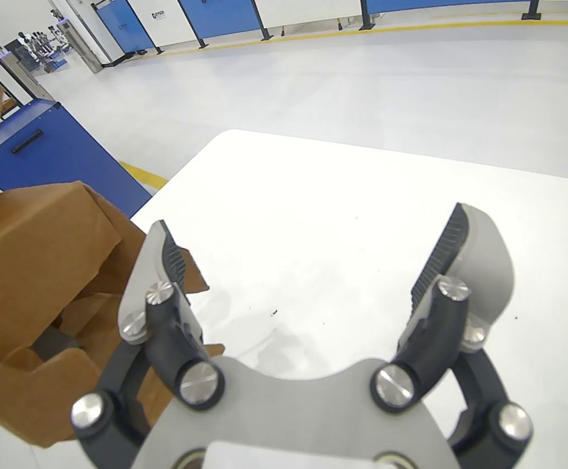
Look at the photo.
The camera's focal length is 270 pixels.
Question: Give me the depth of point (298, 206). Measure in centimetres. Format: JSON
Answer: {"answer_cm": 52.0}

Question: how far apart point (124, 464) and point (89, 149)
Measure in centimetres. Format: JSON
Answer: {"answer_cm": 154.7}

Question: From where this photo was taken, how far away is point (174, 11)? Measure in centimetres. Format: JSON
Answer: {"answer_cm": 364.4}

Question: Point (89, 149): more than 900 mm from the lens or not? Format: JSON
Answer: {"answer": true}

